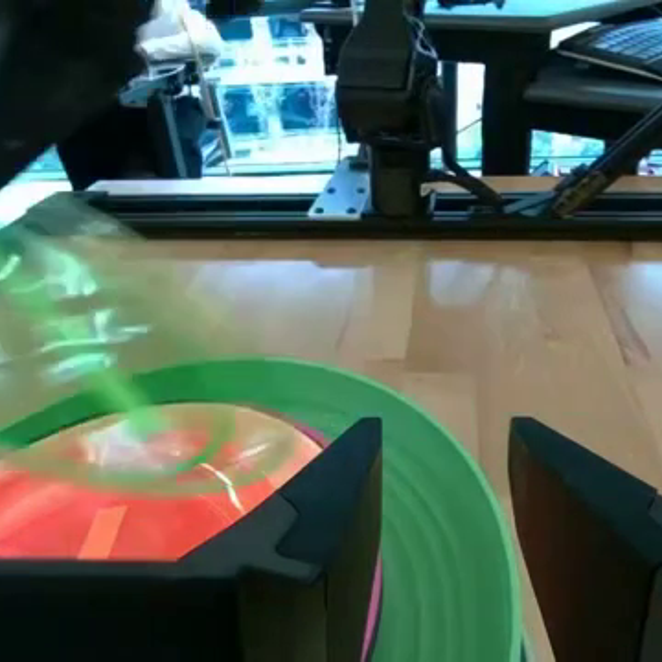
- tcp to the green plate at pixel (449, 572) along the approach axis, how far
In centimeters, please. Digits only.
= 8.6
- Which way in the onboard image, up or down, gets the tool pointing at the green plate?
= down
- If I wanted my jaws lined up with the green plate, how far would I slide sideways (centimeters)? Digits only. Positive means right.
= 1.3
